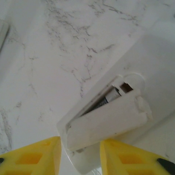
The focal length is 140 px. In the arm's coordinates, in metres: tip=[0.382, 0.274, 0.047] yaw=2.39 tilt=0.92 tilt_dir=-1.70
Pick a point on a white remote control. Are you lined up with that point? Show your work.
White remote control: at (167, 73)
Going straight down, the gripper lands at: (80, 144)
Gap right in the image ≈ 0.054 m
Gap up in the image ≈ 0.041 m
Image right, in the arm's axes = (cos(yaw), sin(yaw)) = (cos(2.39), sin(2.39)) = (-0.731, 0.683)
Image up, in the arm's axes = (-sin(yaw), cos(yaw)) = (-0.683, -0.731)
Move = gap right × image right + gap up × image up = 0.054 × (-0.731, 0.683) + 0.041 × (-0.683, -0.731) = (-0.067, 0.007) m
Goal = tip + move = (0.382, 0.274) + (-0.067, 0.007) = (0.315, 0.281) m
Length of the move = √((-0.067)² + 0.007²) = 0.067 m
Lined up (within 0.02 m)? 0.067 ≥ 0.02, so no
